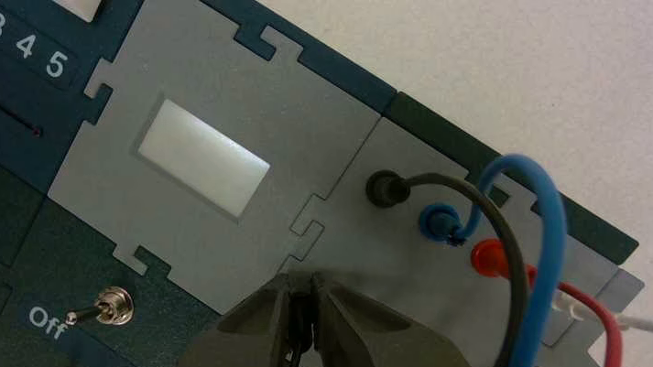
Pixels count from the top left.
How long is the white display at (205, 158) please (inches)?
1.9
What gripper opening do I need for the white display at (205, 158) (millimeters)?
24
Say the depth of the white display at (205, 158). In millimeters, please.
152
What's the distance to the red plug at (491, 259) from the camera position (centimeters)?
13.8
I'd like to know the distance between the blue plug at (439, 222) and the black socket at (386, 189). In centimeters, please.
2.3
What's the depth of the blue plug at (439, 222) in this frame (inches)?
5.5
